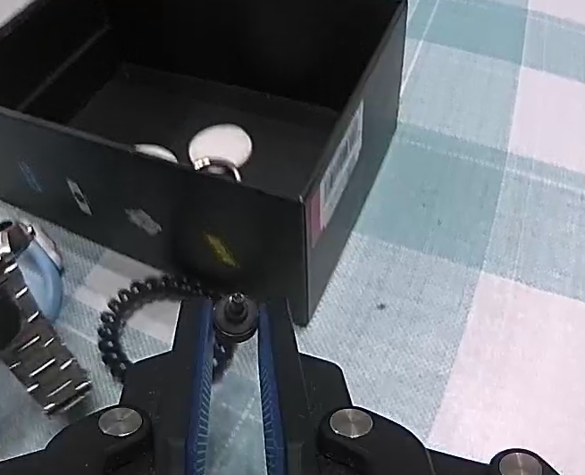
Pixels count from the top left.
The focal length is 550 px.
> Please tell me the depth of the surface at (x=498, y=23) as seen from the camera. Use centimeters.
roughly 32cm
> Which lies at a shorter distance from the camera: the box at (x=221, y=196) or the surface at (x=189, y=45)?
the box at (x=221, y=196)
> Is the surface at (x=463, y=351) out past 10cm from the camera? Yes or no?
yes
> Check if the surface at (x=188, y=85) is closer to camera than the surface at (x=447, y=220). Yes or no?
no
> Report the depth value at the surface at (x=386, y=304). Use centimeters.
roughly 21cm
